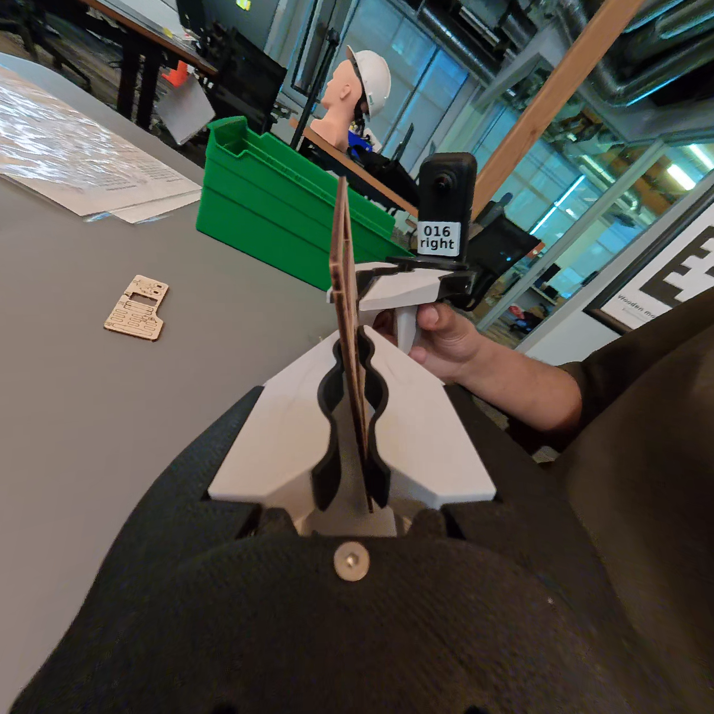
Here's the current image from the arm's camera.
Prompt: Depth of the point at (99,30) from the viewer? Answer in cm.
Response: About 160.4 cm

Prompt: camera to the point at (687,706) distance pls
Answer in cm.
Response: About 16.3 cm

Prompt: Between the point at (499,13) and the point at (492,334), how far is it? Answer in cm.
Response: About 384.7 cm

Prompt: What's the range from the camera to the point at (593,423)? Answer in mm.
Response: About 313 mm

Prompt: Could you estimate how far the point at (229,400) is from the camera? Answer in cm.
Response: About 19.9 cm

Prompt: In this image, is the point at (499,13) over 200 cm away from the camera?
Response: Yes

